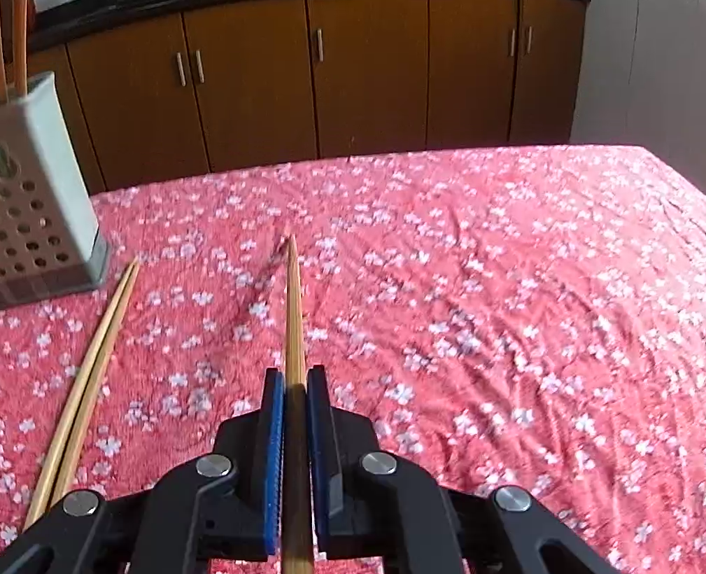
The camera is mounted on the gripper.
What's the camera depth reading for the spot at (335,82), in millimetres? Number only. 1313
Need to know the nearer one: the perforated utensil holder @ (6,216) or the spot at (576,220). perforated utensil holder @ (6,216)
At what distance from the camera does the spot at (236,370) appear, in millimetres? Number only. 217
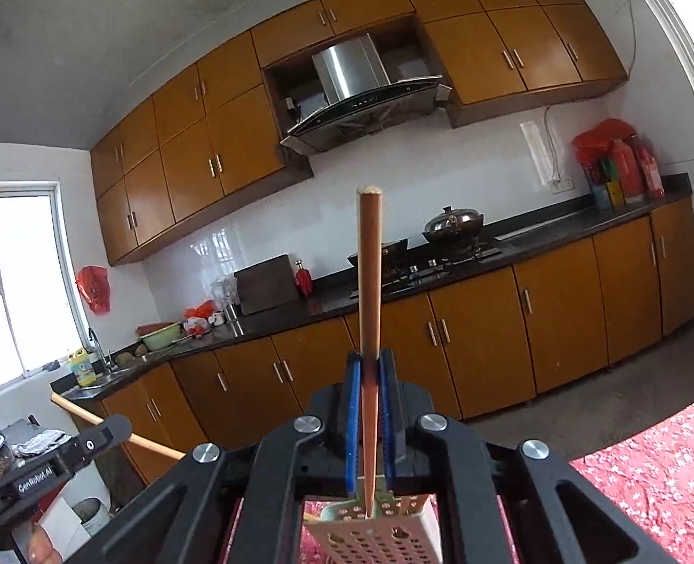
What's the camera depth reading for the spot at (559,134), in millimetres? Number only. 1555
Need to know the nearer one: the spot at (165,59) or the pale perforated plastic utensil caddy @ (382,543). pale perforated plastic utensil caddy @ (382,543)
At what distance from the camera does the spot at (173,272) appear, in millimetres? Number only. 2324
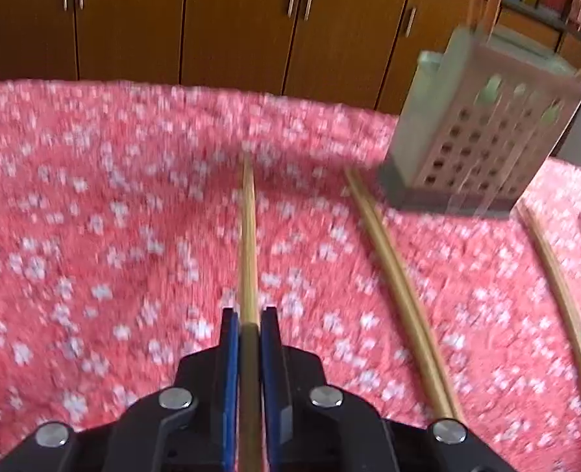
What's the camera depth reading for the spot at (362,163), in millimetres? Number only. 332
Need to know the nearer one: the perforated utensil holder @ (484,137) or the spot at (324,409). spot at (324,409)
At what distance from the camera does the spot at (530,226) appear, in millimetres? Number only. 325
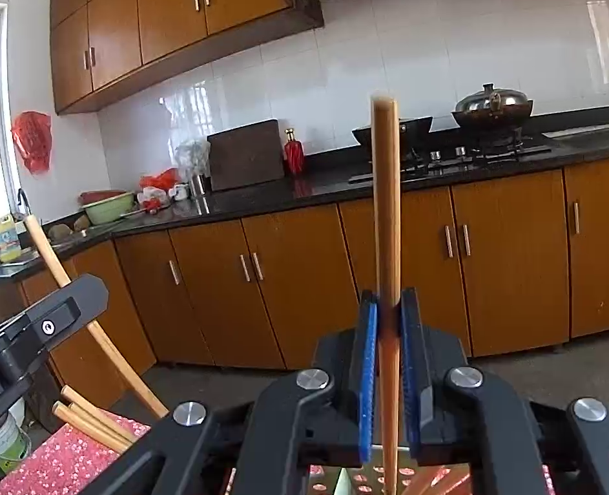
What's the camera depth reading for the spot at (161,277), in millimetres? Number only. 1740
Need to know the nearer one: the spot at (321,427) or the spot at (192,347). spot at (321,427)
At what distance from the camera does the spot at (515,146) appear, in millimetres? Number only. 1267
